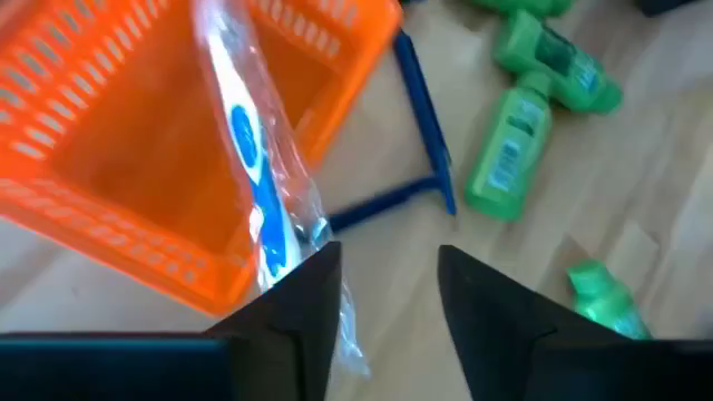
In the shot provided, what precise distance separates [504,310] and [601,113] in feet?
0.876

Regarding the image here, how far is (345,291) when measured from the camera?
0.199 m

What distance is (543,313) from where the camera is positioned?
0.064 m

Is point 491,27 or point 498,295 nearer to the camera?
point 498,295

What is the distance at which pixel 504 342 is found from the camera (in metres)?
0.068

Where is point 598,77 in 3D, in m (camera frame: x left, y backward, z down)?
(-0.169, -0.251, -0.089)

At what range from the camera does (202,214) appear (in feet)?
0.584

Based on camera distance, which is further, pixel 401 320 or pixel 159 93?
pixel 401 320

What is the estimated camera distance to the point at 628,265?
27.3 cm

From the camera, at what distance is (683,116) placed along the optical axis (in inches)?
12.55

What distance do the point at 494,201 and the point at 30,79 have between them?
221mm

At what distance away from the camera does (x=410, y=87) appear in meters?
0.225

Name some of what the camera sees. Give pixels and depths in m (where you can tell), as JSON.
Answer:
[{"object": "orange bin", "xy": [133, 145], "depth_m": 0.171}, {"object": "clear-wrapped toothbrush packet", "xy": [255, 167]}]

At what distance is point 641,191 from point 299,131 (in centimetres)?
27.8

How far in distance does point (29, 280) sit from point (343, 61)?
17.9 centimetres

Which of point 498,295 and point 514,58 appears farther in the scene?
point 514,58

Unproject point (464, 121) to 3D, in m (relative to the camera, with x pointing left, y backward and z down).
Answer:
(-0.070, -0.240, -0.055)

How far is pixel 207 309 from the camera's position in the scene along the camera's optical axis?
0.128 meters
